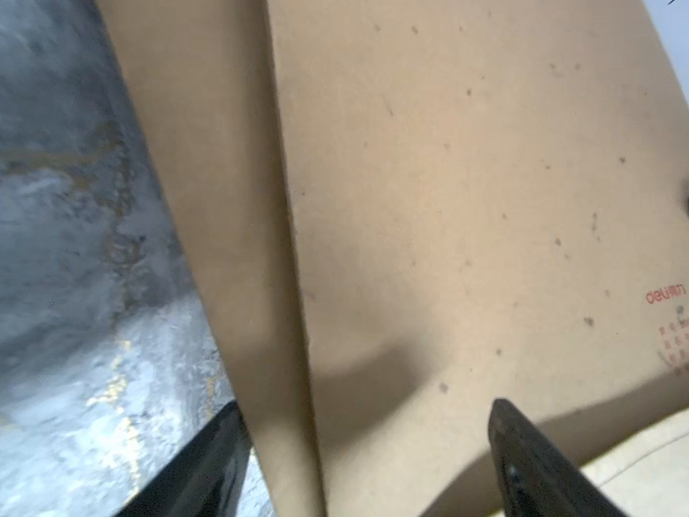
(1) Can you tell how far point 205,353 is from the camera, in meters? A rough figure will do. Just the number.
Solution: 0.14
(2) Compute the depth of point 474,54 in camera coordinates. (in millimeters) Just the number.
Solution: 132
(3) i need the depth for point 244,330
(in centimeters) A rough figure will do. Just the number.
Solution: 10
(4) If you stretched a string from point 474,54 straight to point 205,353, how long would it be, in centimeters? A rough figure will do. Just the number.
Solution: 16
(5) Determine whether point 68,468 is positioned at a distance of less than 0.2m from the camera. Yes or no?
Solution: yes
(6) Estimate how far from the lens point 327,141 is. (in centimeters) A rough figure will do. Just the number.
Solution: 10
